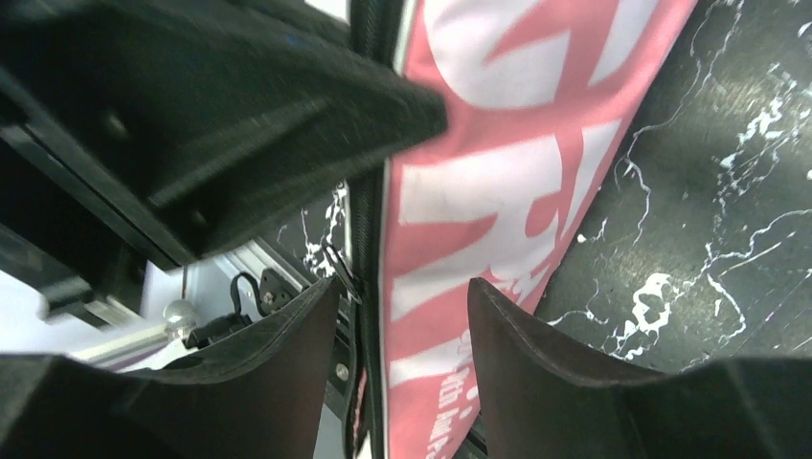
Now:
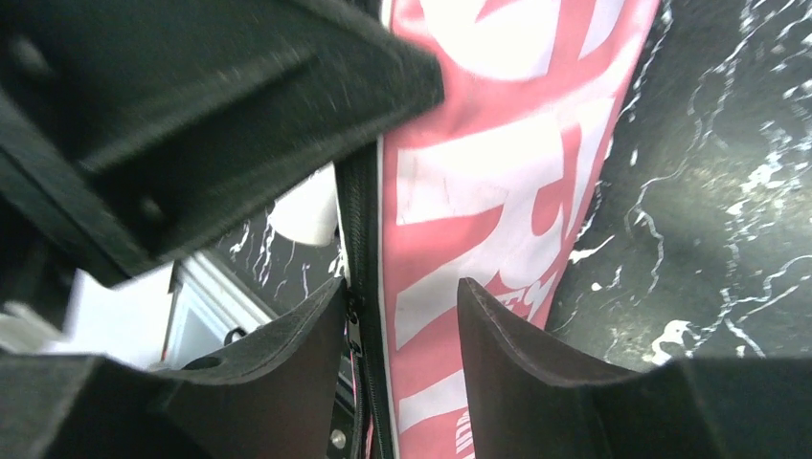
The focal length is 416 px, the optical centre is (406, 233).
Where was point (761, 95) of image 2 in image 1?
[772, 32]
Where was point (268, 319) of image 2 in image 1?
[273, 263]
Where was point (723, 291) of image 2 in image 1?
[707, 245]
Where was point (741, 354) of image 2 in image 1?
[717, 307]
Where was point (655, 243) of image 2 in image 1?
[643, 195]
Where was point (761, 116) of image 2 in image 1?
[768, 57]
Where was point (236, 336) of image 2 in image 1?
[243, 279]
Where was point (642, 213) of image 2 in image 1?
[632, 164]
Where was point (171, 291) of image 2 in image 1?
hidden
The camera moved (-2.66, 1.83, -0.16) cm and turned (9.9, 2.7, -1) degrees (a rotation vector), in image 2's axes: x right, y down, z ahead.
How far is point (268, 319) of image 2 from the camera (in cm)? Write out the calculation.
Match in image 1: (273, 263)
Lens distortion: small
Corrected for the turn = (273, 263) rotated by (-9.9, -2.7, 1) degrees = (246, 335)
Disparity in x = 246 - 268 = -22 px
Pixels from centre = 246 - 406 = -160 px
Depth = (focal length × move right - pixels from centre × move ahead) / disparity = (416 × (-2.66) - (-160) × (-0.16)) / (-22) = (-1106.56 - 25.6) / (-22) = -1132.16 / (-22) = 51.5 cm
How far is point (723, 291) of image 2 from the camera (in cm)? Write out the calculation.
Match in image 1: (707, 245)
Lens distortion: small
Corrected for the turn = (707, 245) rotated by (-9.9, -2.7, 1) degrees = (683, 322)
Disparity in x = 683 - 723 = -40 px
Pixels from centre = 683 - 406 = 277 px
Depth = (focal length × move right - pixels from centre × move ahead) / disparity = (416 × (-2.66) - 277 × (-0.16)) / (-40) = (-1106.56 - (-44.32)) / (-40) = -1062.24 / (-40) = 26.6 cm
